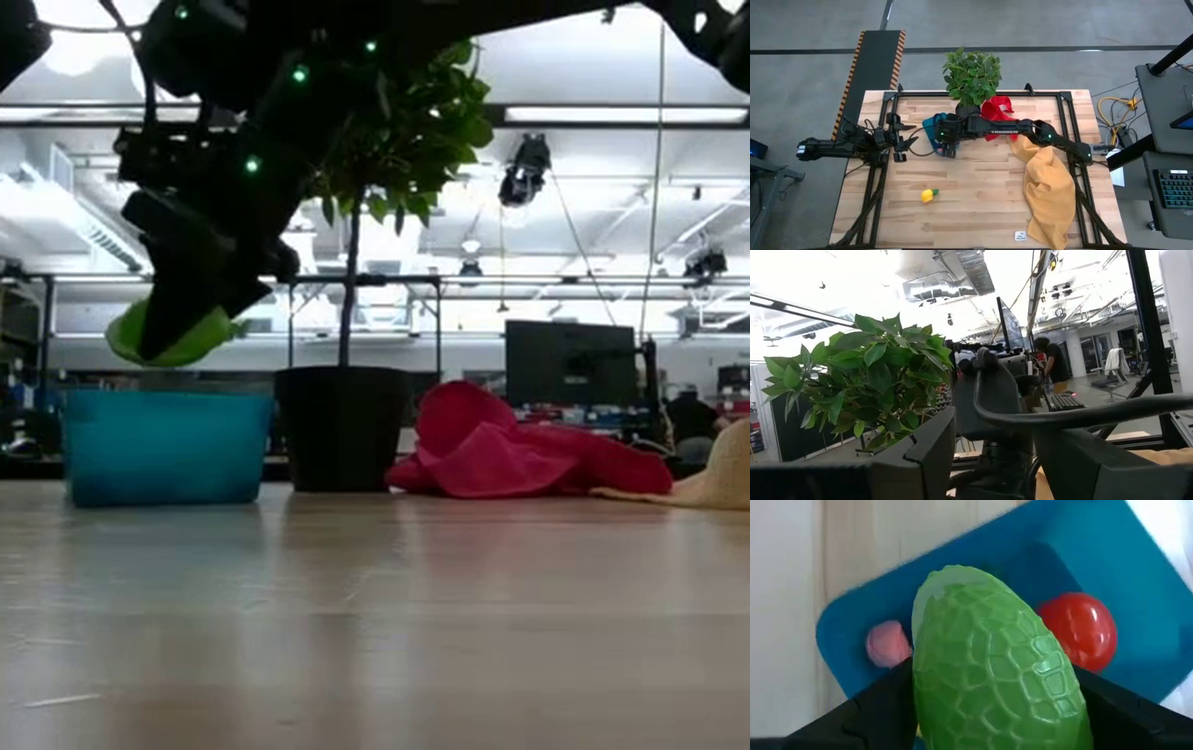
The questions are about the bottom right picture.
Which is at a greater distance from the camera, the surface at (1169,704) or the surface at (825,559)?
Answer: surface at (1169,704)
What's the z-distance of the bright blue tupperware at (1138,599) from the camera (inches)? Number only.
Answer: 8.1
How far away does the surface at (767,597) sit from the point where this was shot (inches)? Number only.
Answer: 7.3
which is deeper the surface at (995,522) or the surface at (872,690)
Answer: surface at (995,522)
